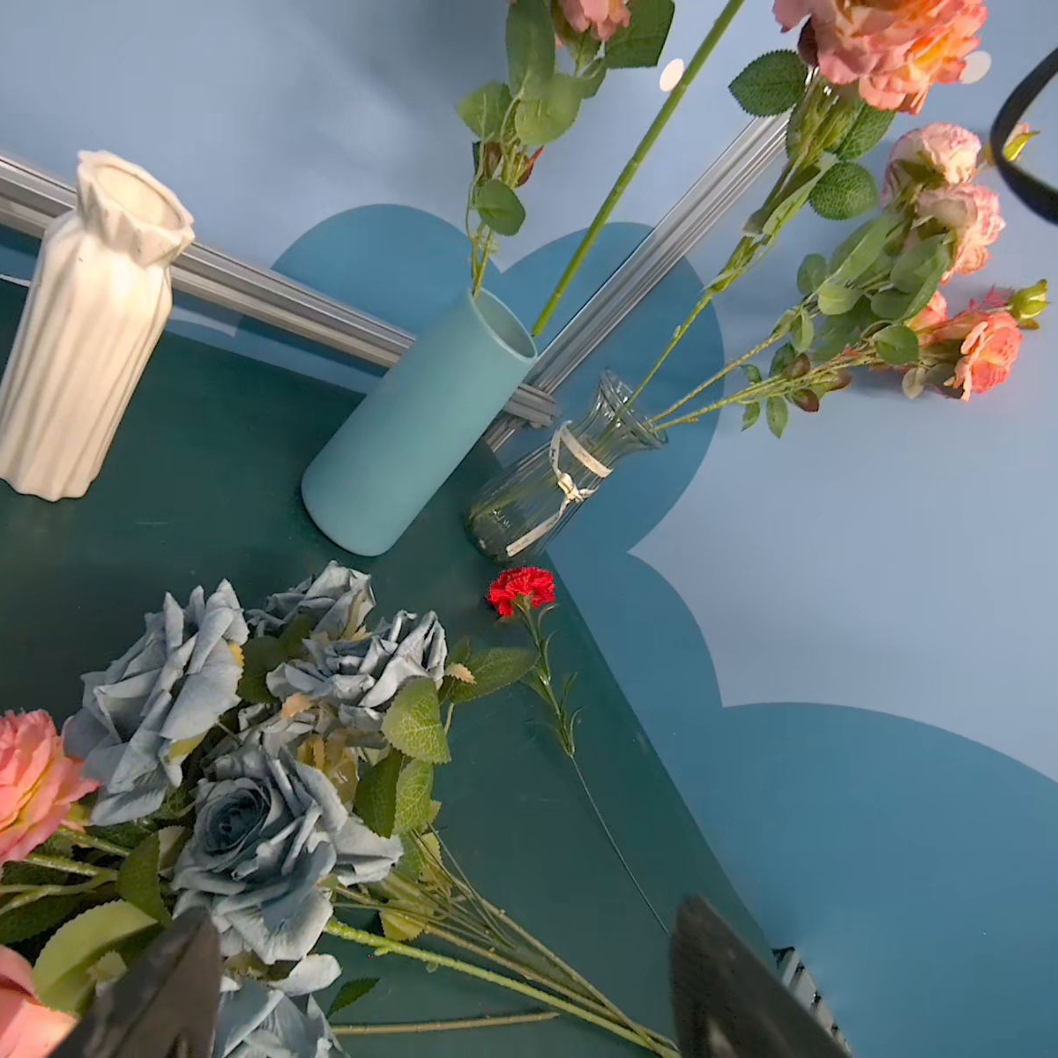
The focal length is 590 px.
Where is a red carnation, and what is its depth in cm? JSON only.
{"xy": [524, 582], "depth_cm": 58.4}
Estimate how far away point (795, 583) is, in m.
0.634
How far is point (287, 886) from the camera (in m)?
0.232
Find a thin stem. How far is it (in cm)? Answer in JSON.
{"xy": [541, 1016], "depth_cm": 38.8}
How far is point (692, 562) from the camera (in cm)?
70.1
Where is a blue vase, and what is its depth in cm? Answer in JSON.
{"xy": [383, 465], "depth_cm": 45.3}
